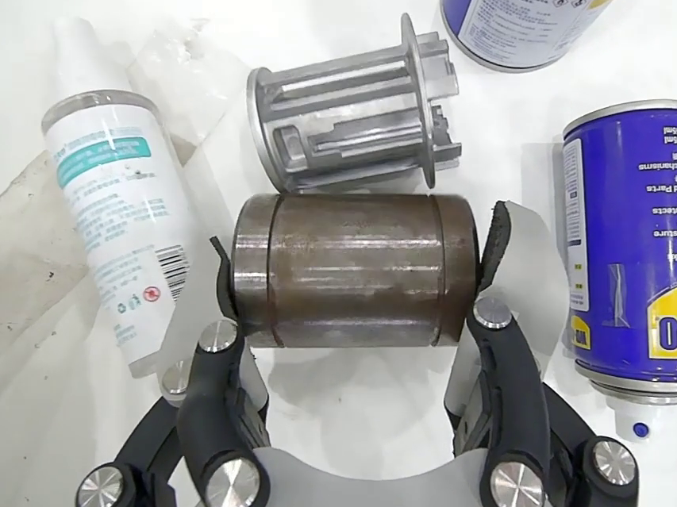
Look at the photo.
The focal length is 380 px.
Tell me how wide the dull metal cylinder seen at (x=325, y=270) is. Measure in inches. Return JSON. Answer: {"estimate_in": 1.7}
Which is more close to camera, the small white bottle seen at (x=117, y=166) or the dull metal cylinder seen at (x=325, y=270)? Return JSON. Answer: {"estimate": "dull metal cylinder"}
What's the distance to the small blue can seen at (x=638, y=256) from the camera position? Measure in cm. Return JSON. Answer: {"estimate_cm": 11.6}
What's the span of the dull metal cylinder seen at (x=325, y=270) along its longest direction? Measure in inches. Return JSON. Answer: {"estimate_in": 2.6}
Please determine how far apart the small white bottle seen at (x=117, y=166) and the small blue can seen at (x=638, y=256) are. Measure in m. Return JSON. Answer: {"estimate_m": 0.170}
